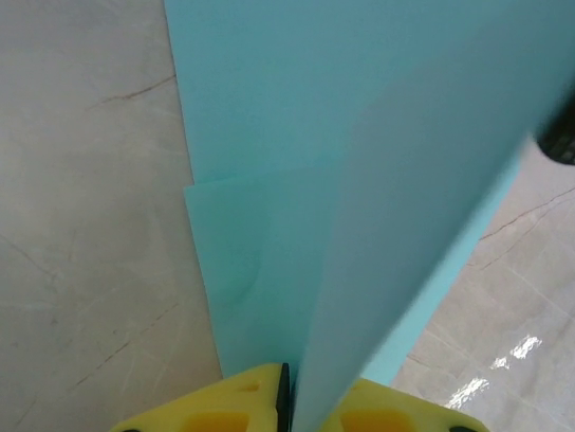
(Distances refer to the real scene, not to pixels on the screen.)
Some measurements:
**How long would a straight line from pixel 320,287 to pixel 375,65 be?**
5.8 cm.

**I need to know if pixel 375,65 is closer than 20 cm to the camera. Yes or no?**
Yes.

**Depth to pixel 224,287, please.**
8.9 cm.

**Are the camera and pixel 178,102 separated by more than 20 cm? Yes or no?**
No.

